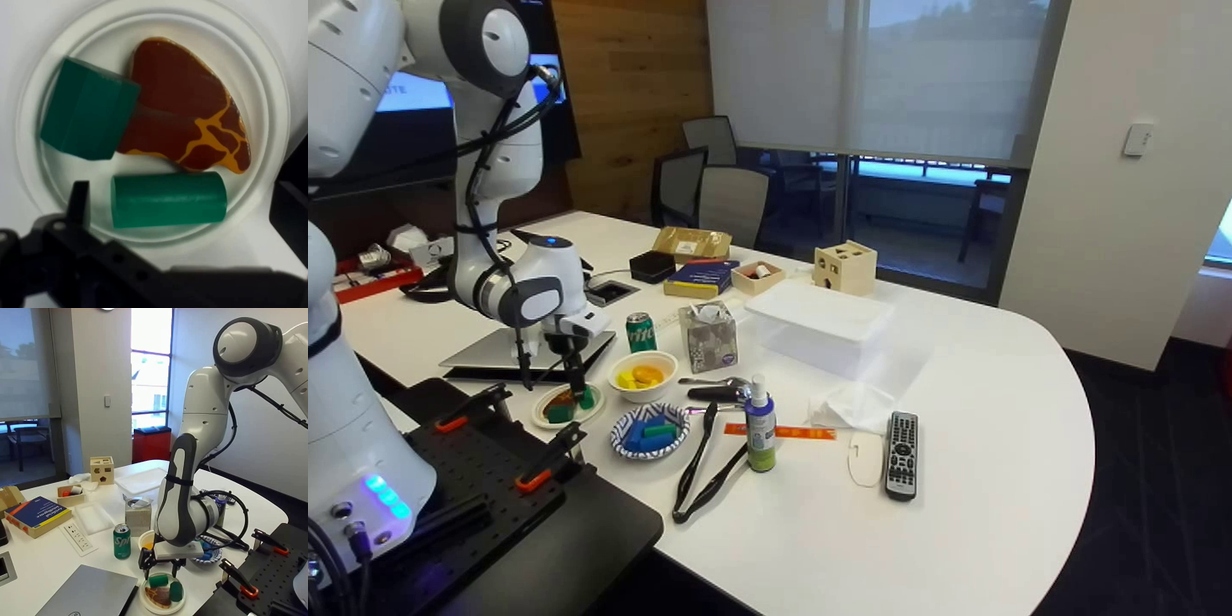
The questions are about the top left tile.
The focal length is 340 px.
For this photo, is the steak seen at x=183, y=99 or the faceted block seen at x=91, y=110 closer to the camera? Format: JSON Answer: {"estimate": "faceted block"}
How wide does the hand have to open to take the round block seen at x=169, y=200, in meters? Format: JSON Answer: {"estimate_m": 0.030}
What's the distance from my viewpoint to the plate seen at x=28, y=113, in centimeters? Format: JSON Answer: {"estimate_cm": 17.9}
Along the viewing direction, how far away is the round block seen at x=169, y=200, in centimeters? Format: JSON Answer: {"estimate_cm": 18.8}
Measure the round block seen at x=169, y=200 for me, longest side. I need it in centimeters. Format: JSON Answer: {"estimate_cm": 6.6}
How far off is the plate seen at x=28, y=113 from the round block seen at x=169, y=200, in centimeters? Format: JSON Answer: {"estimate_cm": 9.0}
